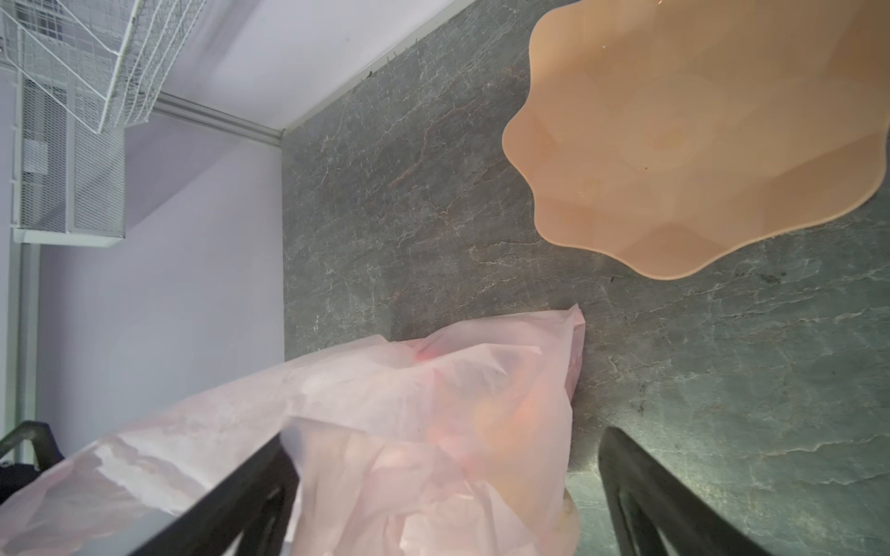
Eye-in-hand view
How far forward along the gripper's pointing direction does the peach scalloped bowl at x=698, y=144 sit relative to the gripper's fingertips (cm)?
21.4cm.
Left or right of the claw is the peach scalloped bowl at x=698, y=144?
Right.
wrist view, fingers at the peach scalloped bowl at x=698, y=144, up or down?
Up.
